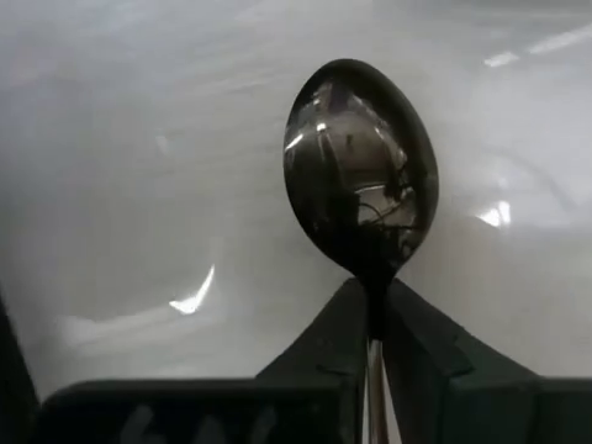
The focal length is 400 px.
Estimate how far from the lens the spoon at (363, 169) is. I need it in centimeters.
9.5 cm
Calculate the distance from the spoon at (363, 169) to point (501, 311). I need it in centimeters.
7.5 cm
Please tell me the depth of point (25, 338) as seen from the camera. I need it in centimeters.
14.0 cm
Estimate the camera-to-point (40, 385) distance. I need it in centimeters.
14.4 cm
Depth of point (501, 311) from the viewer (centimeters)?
12.8 cm
